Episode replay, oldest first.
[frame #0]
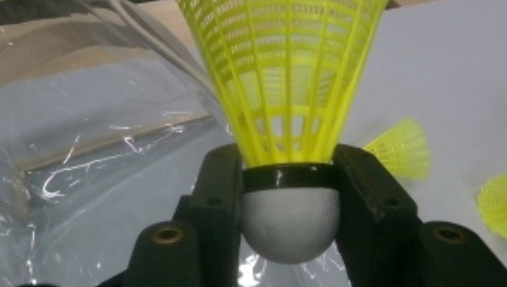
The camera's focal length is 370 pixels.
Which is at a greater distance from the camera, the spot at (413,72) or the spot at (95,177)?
spot at (413,72)

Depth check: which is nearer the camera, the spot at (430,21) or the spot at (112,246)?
spot at (112,246)

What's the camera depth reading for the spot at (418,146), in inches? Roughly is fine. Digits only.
14

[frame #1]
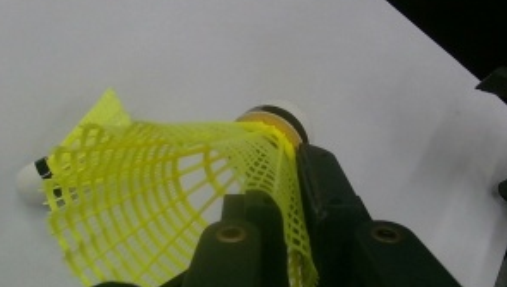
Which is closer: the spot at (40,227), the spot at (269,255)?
spot at (269,255)

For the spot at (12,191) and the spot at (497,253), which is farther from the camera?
spot at (497,253)

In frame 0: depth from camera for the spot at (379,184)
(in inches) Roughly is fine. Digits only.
3

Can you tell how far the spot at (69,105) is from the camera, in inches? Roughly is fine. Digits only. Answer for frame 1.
11

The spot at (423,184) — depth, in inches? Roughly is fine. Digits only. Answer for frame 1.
14

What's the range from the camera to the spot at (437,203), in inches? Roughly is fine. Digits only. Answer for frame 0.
15

